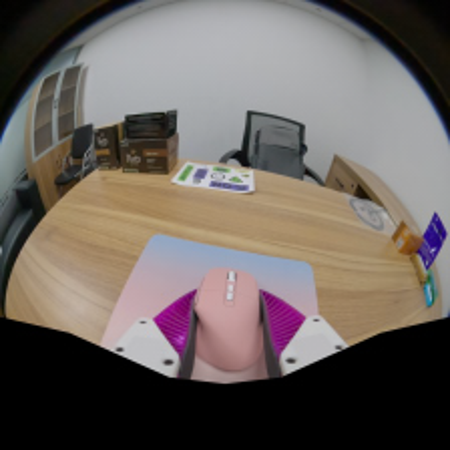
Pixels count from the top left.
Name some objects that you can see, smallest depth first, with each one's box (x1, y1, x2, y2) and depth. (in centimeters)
1. pink blue mouse pad: [100, 235, 317, 382]; 23.2 cm
2. black box: [125, 110, 177, 139]; 36.7 cm
3. brown cardboard box: [94, 123, 123, 171]; 38.6 cm
4. brown cardboard box: [121, 133, 179, 175]; 41.3 cm
5. sticker sheet: [173, 163, 255, 193]; 45.3 cm
6. black mesh office chair: [219, 110, 323, 185]; 97.0 cm

